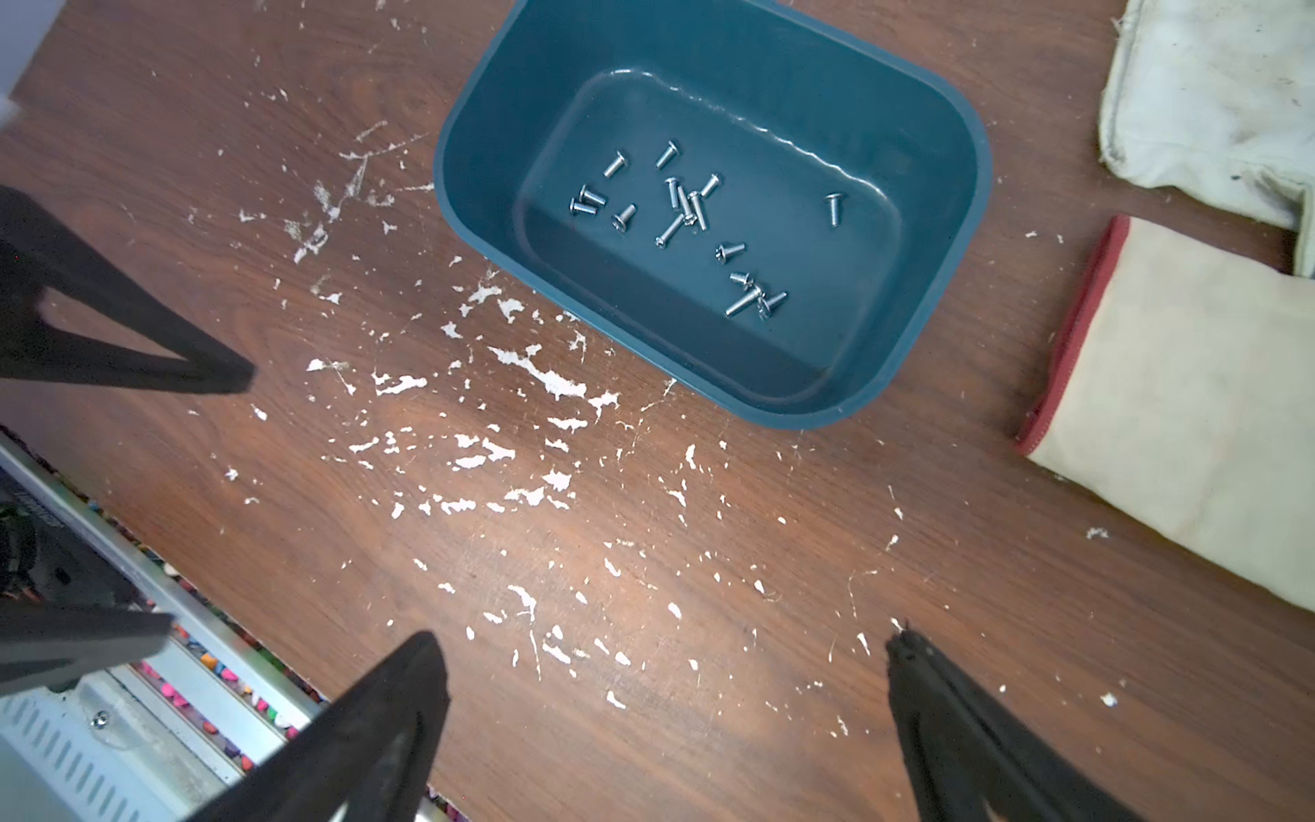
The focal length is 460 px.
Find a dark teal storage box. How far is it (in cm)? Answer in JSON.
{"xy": [787, 107], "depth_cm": 25.7}
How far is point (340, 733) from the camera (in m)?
0.070
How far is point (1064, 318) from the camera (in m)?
0.241
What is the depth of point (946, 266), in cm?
19.0
